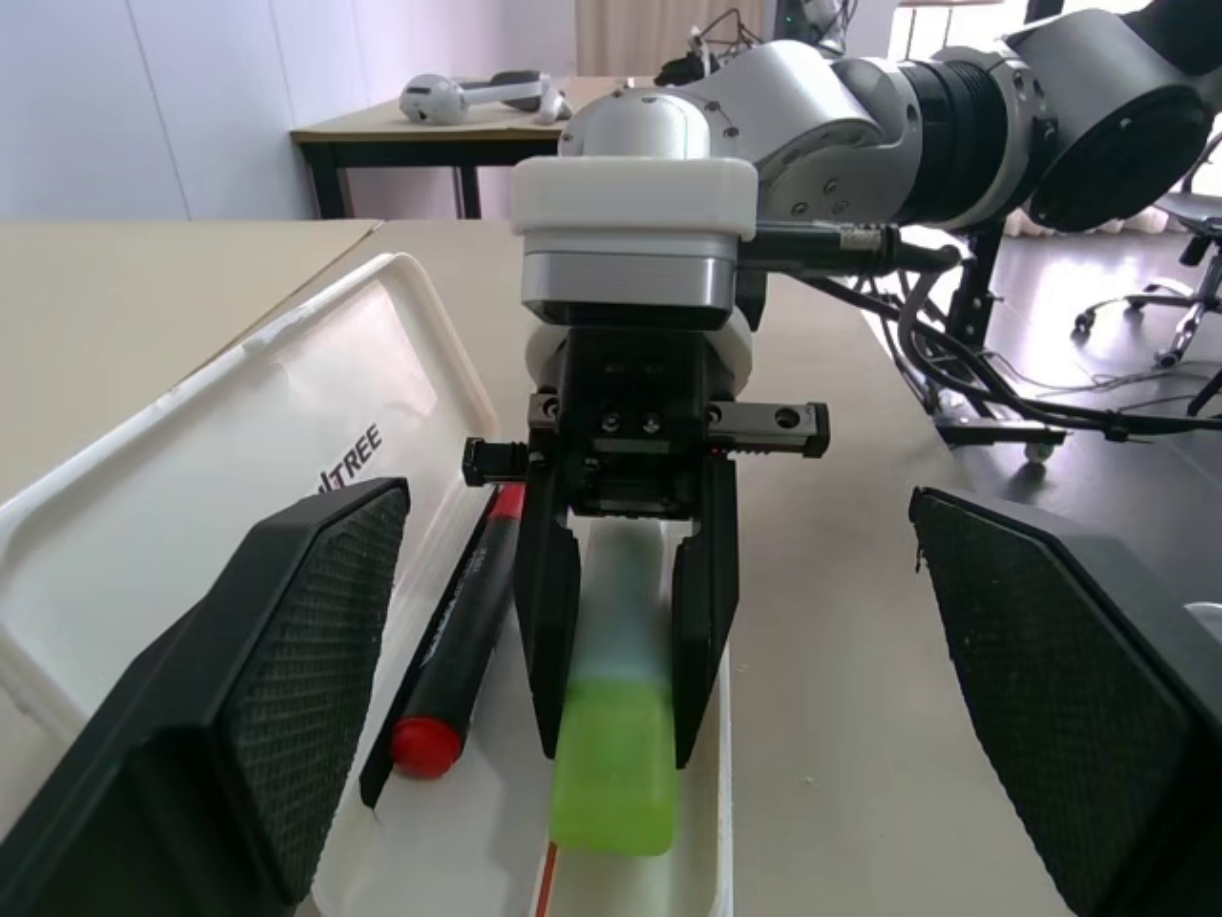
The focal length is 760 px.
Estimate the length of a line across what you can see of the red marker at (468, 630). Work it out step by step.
True span: about 1.8 cm
Opposite edges: (441, 621), (495, 640)
Apparent span = sqrt((495 - 441)^2 + (640 - 621)^2) = 57 px
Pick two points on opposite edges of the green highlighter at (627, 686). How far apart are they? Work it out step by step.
True span: about 2.3 cm
Opposite edges: (570, 682), (669, 690)
Apparent span = sqrt((669 - 570)^2 + (690 - 682)^2) = 99 px
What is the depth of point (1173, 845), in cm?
5.9
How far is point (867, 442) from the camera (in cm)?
36.5
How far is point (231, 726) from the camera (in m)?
0.057
